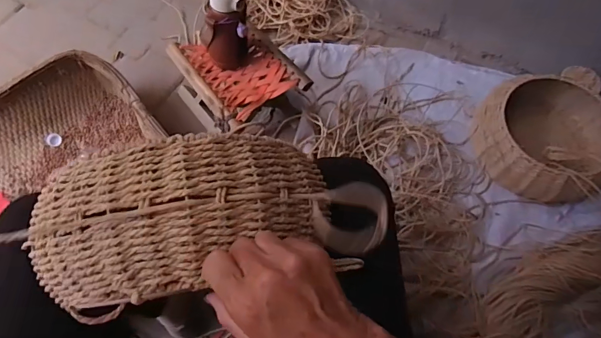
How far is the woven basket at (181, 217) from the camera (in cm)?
34.9
